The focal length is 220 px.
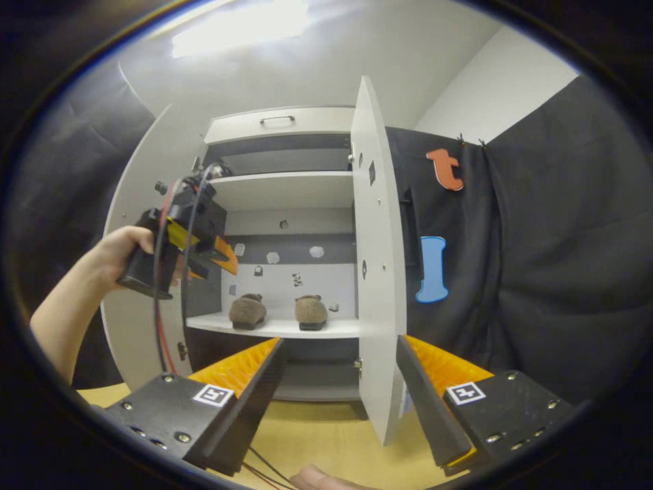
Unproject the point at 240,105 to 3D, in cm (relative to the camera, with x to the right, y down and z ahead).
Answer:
(-81.3, -144.5, 149.2)

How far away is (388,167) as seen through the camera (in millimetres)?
259

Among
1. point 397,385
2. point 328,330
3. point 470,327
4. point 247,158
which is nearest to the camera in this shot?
point 397,385

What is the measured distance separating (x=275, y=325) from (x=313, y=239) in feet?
1.233

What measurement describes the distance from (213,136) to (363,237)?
0.621 m

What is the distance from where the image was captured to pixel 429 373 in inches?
3.42

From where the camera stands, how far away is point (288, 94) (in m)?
1.469

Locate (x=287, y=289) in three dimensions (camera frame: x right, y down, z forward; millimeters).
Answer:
(-140, 179, 750)

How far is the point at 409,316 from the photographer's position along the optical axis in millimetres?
814

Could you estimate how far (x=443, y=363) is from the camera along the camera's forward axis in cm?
9.2

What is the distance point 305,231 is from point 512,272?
100.3 centimetres

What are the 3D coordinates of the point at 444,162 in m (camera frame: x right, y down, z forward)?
(0.602, -0.489, 0.934)

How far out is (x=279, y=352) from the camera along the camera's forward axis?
0.128 m

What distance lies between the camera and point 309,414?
427 mm

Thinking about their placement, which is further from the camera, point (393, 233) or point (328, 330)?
point (328, 330)

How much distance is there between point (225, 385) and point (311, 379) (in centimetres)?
57.0

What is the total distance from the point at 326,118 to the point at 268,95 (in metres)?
1.435

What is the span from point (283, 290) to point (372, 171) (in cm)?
57.9

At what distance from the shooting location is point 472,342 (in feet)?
2.588

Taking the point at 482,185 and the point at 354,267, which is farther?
the point at 482,185

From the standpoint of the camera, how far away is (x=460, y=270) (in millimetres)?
852

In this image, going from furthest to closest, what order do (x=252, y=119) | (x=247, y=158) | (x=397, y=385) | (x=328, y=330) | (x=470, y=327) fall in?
(x=470, y=327) > (x=247, y=158) > (x=252, y=119) > (x=328, y=330) > (x=397, y=385)
